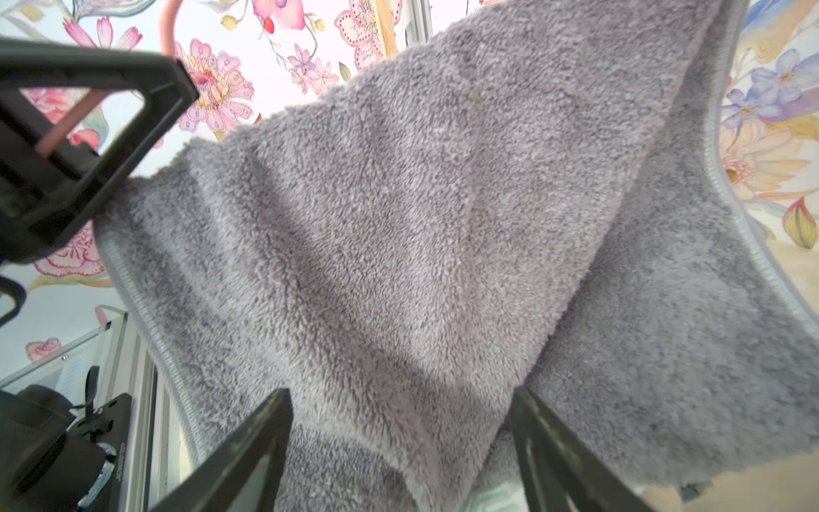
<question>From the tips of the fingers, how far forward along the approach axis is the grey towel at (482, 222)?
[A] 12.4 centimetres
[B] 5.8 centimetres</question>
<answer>B</answer>
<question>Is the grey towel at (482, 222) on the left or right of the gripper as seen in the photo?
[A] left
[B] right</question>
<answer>B</answer>
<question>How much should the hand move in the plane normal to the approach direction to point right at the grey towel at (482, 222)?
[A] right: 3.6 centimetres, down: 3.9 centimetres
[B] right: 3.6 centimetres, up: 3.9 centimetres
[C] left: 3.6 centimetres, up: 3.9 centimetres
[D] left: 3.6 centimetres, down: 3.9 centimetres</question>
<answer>B</answer>
